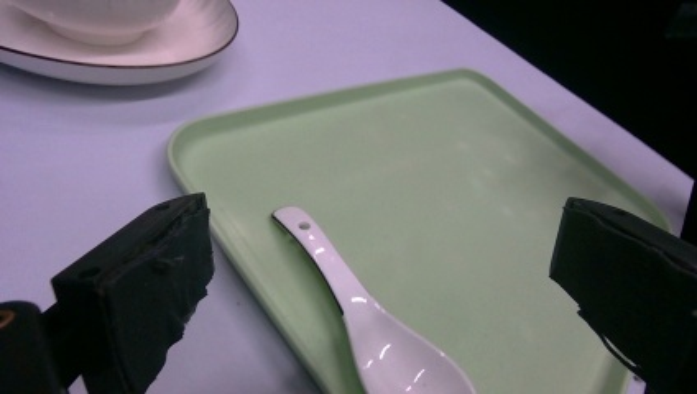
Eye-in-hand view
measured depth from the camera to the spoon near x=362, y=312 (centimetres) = 16.8
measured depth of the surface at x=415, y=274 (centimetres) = 20.8
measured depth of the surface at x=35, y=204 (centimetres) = 16.2
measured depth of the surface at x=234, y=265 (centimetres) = 16.7
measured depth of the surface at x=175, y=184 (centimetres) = 19.6
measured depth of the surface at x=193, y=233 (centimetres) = 7.8
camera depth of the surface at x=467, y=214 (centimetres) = 26.2
